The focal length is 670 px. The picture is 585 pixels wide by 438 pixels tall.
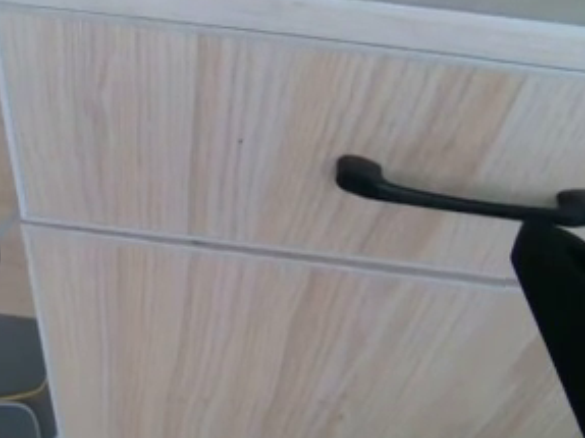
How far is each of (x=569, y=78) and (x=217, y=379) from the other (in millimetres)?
309

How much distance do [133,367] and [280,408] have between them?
0.118 metres

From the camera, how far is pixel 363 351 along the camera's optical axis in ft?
1.497

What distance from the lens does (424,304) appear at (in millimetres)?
420

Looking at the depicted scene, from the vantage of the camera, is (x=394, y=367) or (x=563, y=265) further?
(x=394, y=367)

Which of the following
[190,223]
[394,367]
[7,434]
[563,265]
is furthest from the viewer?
[7,434]

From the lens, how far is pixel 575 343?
0.376 feet

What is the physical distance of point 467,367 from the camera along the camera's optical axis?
0.465 m

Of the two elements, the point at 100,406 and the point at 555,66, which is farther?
the point at 100,406

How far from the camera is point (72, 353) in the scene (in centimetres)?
47.5

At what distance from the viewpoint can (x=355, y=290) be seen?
1.354ft

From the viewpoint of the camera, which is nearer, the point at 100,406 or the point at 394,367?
the point at 394,367

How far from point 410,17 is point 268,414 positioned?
1.116ft

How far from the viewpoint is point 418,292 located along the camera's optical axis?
1.353ft

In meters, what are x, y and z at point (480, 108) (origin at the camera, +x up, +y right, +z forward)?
(0.050, 0.084, 0.322)

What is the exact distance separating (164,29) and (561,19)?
165mm

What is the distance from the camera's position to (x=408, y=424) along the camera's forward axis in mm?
519

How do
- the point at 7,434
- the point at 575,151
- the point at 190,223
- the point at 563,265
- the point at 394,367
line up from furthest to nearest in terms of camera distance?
the point at 7,434, the point at 394,367, the point at 190,223, the point at 575,151, the point at 563,265

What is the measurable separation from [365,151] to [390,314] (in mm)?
132

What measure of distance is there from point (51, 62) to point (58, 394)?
1.020ft

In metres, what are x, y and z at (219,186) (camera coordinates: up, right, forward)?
(0.017, -0.040, 0.358)

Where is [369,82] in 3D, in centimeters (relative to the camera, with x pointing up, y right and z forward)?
(6.1, 3.4, 31.3)

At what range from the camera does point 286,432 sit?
0.541 metres
